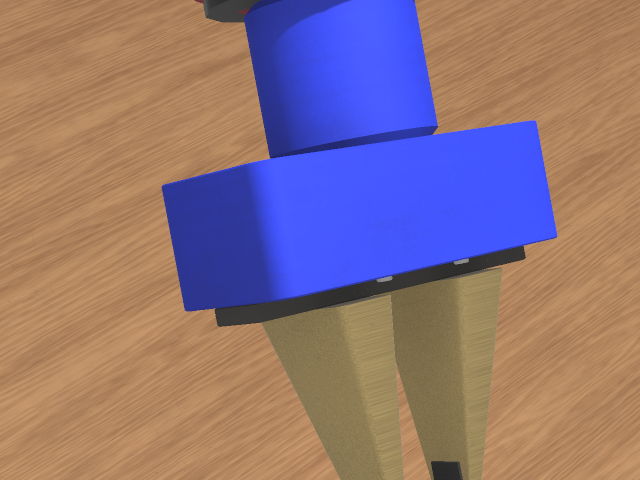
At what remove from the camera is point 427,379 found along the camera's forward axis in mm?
472

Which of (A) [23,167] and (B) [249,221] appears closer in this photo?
(B) [249,221]

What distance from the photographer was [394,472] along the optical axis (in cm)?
44.0

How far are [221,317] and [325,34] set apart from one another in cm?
9.3

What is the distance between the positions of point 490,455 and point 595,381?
0.19m

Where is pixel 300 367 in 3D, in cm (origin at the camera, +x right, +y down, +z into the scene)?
(-0.6, 4.1, 44.7)

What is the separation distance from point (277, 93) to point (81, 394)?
1178 mm

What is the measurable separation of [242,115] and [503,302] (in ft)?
1.42

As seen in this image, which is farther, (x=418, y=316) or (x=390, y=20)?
(x=418, y=316)

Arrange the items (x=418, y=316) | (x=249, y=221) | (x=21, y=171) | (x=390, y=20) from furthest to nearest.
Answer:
(x=21, y=171) > (x=418, y=316) > (x=390, y=20) > (x=249, y=221)

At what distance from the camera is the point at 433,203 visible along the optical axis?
0.44 m

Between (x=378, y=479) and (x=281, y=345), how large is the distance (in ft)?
0.17

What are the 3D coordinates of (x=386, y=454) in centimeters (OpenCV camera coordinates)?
(2.1, 6.7, 43.8)

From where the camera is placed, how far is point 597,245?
1888 millimetres

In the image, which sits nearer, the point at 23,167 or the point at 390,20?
the point at 390,20

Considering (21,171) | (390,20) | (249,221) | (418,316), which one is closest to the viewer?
(249,221)

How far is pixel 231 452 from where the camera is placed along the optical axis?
1.57 metres

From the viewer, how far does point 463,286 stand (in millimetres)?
454

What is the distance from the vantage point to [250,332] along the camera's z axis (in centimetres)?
167.5

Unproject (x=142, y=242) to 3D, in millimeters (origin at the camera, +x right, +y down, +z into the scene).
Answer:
(-218, 3, 1724)

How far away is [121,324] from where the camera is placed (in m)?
1.64

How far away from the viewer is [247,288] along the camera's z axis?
0.41 meters

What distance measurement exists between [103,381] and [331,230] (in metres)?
1.21
